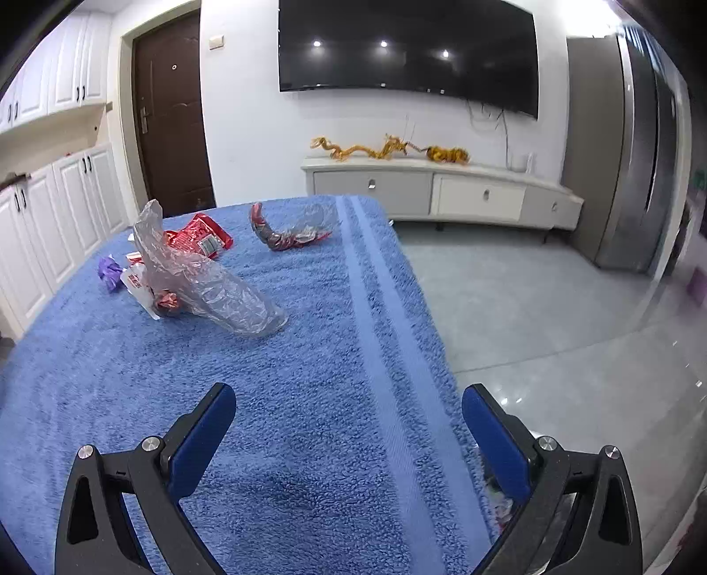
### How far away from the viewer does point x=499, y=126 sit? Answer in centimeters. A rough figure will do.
approx. 121 centimeters

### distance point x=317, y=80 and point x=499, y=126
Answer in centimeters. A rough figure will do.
approx. 111 centimeters

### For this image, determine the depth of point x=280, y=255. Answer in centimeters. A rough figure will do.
approx. 29 centimeters

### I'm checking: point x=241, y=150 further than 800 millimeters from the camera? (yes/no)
yes

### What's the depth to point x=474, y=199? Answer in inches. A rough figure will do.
approx. 50 inches

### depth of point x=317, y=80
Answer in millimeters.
approx. 1000 millimeters

